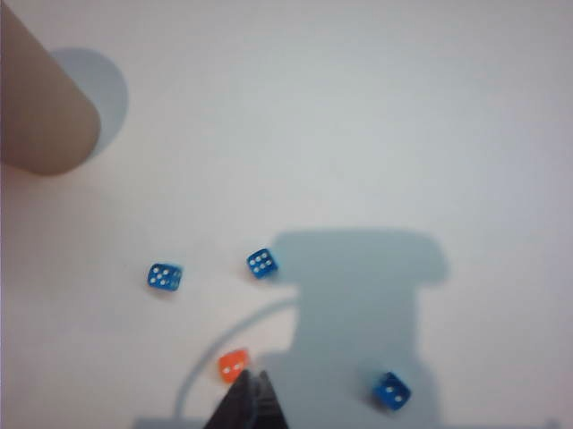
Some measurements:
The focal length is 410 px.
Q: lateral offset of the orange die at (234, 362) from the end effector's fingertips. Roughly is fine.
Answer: left by 0.02 m
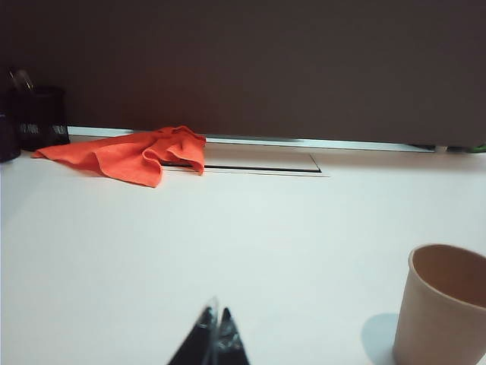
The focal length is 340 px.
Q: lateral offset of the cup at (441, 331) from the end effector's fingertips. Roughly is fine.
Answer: right by 0.14 m
